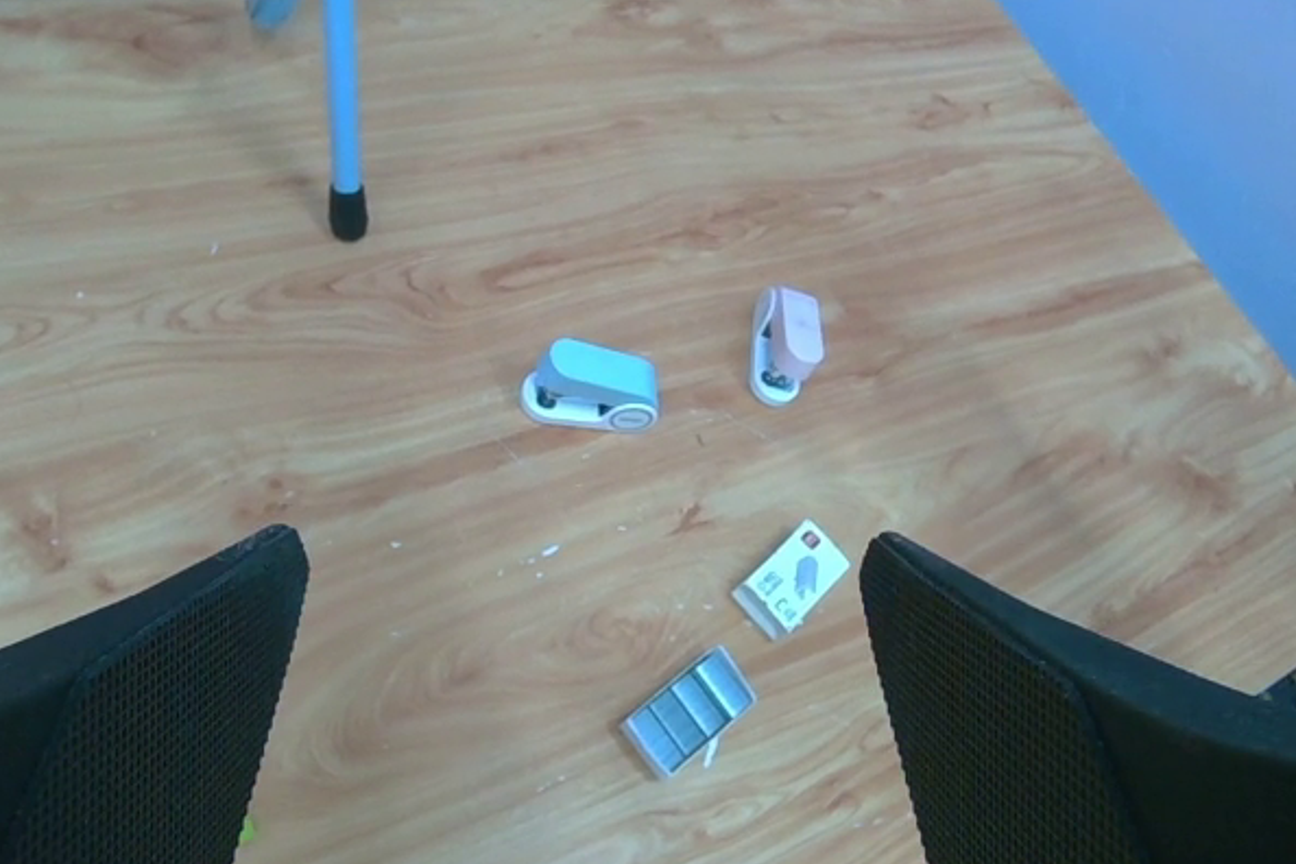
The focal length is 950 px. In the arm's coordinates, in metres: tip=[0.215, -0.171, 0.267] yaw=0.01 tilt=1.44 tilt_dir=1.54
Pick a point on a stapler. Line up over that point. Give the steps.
Stapler: at (590, 389)
Spot straight below the gripper: (387, 819)
Error right in the image ~ 0.067 m
Error up in the image ~ 0.187 m
Image right, in the arm's axes = (cos(yaw), sin(yaw)) = (cos(0.01), sin(0.01)) = (1.000, 0.010)
Image up, in the arm's axes = (-sin(yaw), cos(yaw)) = (-0.010, 1.000)
Move = error right * image right + error up * image up = 0.067 * (1.000, 0.010) + 0.187 * (-0.010, 1.000) = (0.065, 0.188) m
New position = tip + move = (0.215, -0.171) + (0.065, 0.188) = (0.280, 0.017) m
Distance to move = sqrt(0.065**2 + 0.188**2) = 0.199 m
Lined up already (within 0.02 m)? 0.199 >= 0.02, so no
